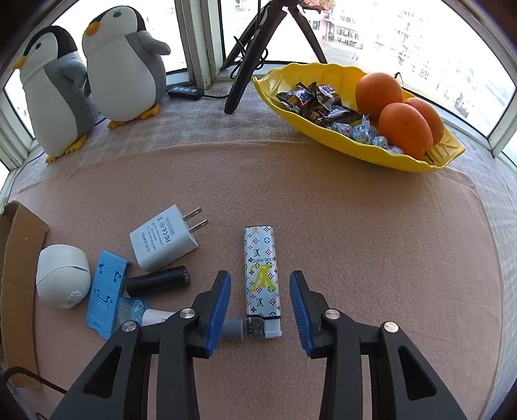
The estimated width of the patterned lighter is 0.9 in.
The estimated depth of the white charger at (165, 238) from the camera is 5.2 in.
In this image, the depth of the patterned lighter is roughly 5.1 in.
